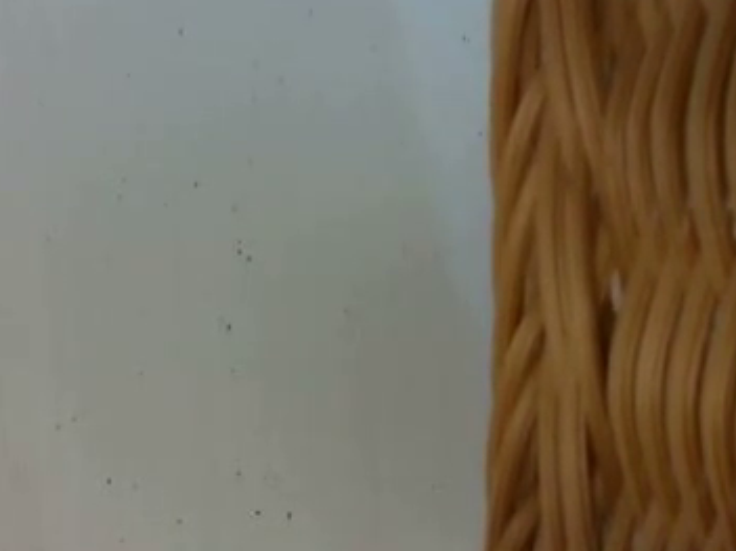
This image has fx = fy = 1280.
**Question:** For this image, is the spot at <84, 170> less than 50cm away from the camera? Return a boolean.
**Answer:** true

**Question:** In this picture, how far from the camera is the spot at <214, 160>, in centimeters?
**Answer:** 25.1cm

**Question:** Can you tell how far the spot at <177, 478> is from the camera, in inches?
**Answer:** 9.5in

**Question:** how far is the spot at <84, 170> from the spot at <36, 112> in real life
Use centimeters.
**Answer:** 1.4cm

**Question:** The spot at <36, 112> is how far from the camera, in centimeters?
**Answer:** 23.7cm

